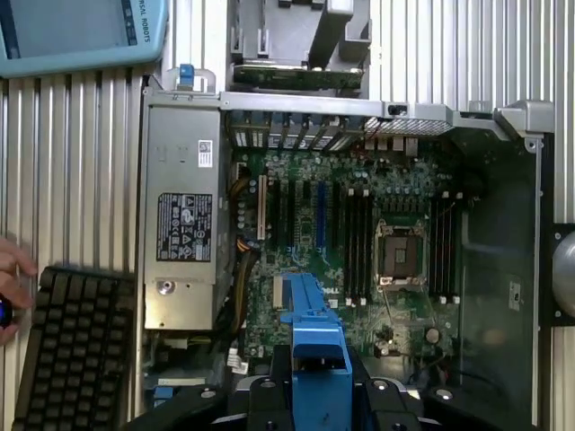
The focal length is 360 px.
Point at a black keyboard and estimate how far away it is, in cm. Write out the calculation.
Pixel: (72, 346)
Opposite edges: (28, 345), (126, 361)
Span in the image = √((126 − 28)² + (361 − 345)²) = 99 px
Real span ≈ 12.3 cm
Depth = focal length × real span / span in the image = 360 × 12.3 / 99 = 44.7 cm
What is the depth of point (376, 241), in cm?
49.7
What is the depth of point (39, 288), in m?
0.476
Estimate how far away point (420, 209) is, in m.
0.499
